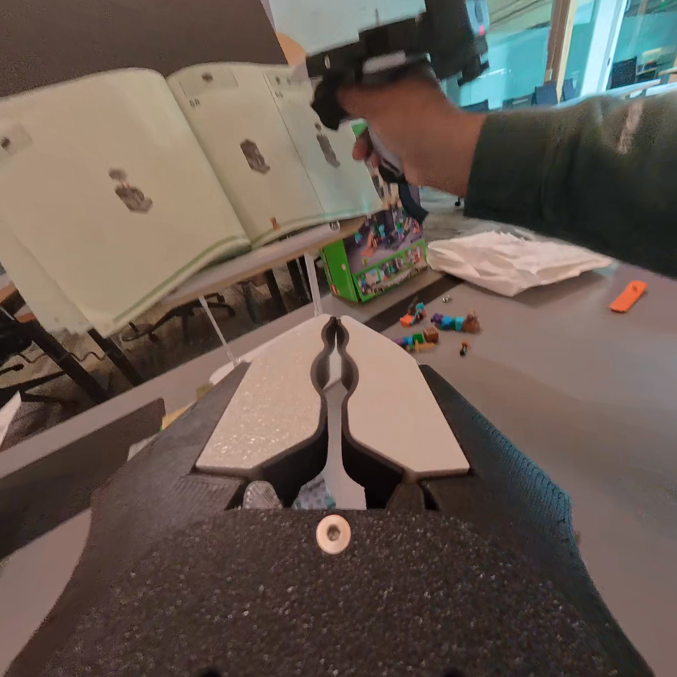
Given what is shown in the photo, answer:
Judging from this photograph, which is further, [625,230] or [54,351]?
[54,351]

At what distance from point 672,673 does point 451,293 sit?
42.8cm

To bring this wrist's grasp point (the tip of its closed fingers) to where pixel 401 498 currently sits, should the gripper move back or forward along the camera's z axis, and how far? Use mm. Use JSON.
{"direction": "back", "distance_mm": 86}

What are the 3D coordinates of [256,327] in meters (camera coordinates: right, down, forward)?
(-0.587, -0.082, 2.041)

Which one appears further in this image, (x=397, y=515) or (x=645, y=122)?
(x=645, y=122)

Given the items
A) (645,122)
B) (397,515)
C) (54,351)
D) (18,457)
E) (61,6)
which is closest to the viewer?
(397,515)

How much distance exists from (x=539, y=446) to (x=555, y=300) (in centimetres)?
26.2

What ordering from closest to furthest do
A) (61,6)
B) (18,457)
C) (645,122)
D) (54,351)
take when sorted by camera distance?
(645,122) → (61,6) → (18,457) → (54,351)

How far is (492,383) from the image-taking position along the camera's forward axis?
0.31 m

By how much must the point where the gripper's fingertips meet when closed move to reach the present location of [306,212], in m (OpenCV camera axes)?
(-0.034, -0.130, 0.168)

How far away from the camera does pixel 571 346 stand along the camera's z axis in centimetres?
33.3

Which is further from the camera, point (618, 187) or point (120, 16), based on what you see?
point (120, 16)

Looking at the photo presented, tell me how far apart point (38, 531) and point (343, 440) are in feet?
1.32

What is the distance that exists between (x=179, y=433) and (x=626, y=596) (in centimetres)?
26.2

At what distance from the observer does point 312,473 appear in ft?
0.25

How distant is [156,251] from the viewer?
24.7 centimetres

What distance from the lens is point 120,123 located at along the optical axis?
0.799 ft

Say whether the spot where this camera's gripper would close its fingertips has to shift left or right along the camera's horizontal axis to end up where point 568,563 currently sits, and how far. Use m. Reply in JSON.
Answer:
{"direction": "right", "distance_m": 0.041}

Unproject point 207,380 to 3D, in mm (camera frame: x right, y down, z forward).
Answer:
(-200, 64, 434)

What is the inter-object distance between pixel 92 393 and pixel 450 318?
6.696 feet

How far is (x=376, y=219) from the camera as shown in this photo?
49.1cm

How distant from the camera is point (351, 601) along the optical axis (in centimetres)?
4.2

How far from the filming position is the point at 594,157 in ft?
0.56

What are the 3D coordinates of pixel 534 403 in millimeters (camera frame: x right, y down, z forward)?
(194, 65, 282)

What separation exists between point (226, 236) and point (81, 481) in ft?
1.07

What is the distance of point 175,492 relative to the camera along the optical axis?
0.06m

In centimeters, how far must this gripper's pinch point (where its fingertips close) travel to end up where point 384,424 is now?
7.7
